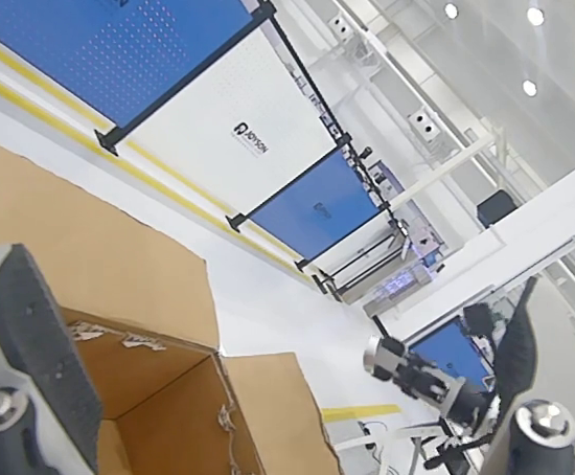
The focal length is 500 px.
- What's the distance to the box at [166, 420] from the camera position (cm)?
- about 57.3 cm
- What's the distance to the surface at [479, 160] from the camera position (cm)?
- about 796.5 cm
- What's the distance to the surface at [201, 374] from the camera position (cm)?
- about 57.1 cm
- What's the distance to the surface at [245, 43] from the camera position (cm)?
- about 267.9 cm
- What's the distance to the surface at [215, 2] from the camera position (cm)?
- about 241.0 cm
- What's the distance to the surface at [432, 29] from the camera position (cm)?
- about 856.5 cm
